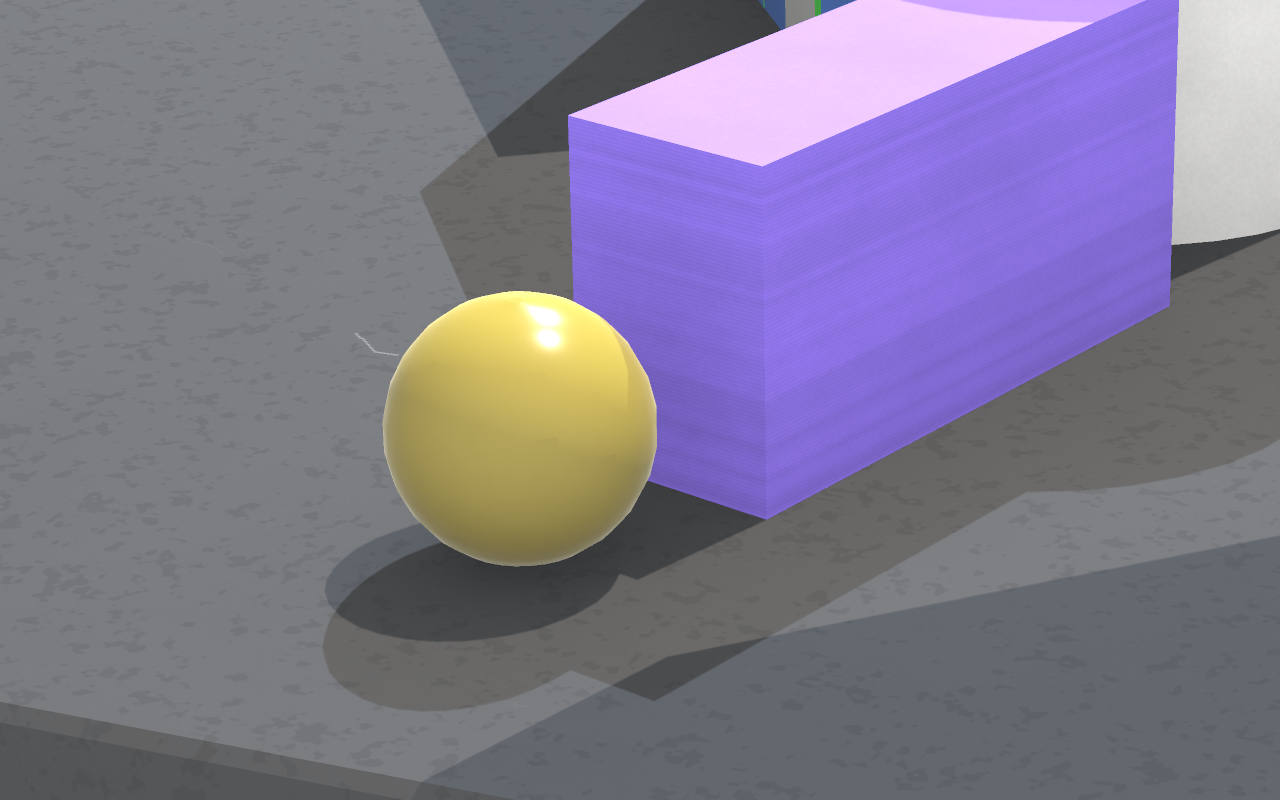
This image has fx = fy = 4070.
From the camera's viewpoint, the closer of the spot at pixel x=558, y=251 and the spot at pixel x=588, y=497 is the spot at pixel x=588, y=497.
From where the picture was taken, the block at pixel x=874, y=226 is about 609 mm away.
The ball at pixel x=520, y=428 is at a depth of 569 mm.
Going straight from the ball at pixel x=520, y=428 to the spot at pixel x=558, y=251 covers 144 mm.
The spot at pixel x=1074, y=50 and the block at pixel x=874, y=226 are 54 mm apart.
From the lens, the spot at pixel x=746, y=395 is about 601 mm away.
